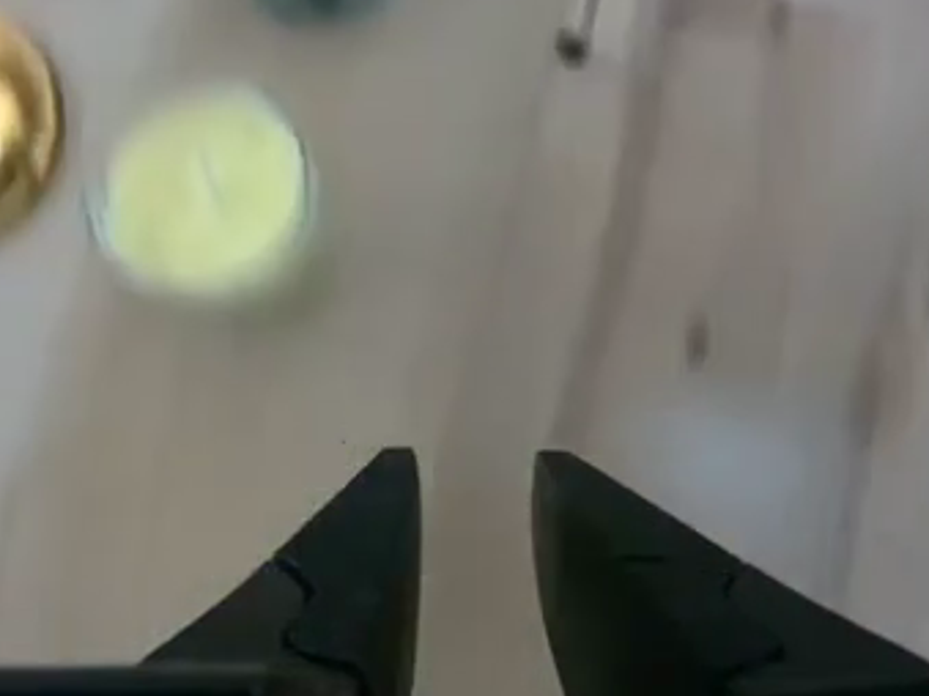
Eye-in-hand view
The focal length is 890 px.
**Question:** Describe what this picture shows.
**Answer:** Two black gripper fingers reach over a pale wood-grain surface, with a round pale yellow item that looks like a candle in a glass, part of a shiny gold object at the left edge, and other items partly in view at the top.

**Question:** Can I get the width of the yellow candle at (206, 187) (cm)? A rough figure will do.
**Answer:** 5 cm

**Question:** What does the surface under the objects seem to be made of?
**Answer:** Wood, or a wood-look material

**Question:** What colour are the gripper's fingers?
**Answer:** Black

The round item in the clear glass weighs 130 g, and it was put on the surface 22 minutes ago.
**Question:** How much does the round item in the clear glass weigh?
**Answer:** It weighs 130 g.

